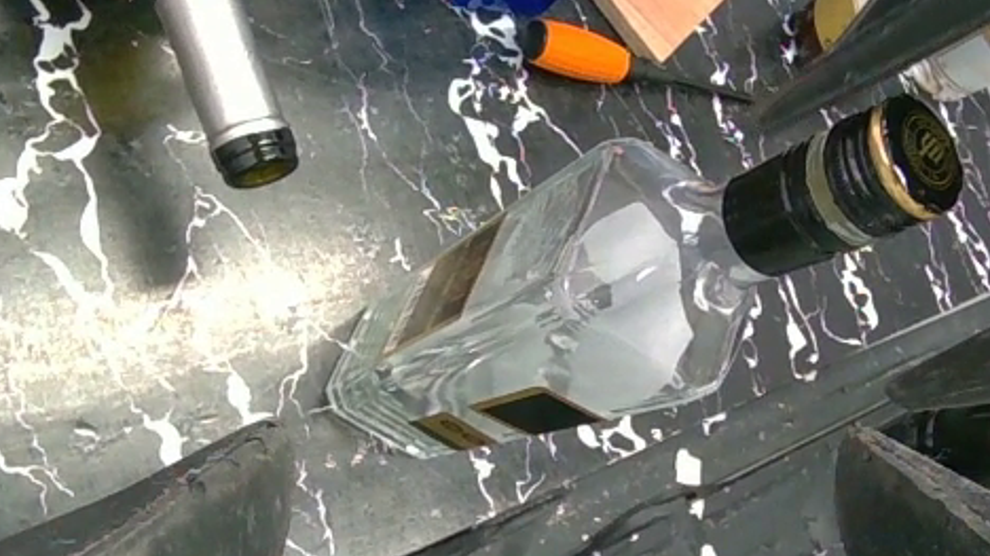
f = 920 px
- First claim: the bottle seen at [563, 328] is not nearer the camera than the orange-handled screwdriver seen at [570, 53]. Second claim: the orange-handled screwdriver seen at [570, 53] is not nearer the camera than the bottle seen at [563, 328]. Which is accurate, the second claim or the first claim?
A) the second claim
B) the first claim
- A) the second claim
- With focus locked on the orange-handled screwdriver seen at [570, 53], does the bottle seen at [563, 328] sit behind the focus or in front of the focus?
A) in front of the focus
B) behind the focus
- A) in front of the focus
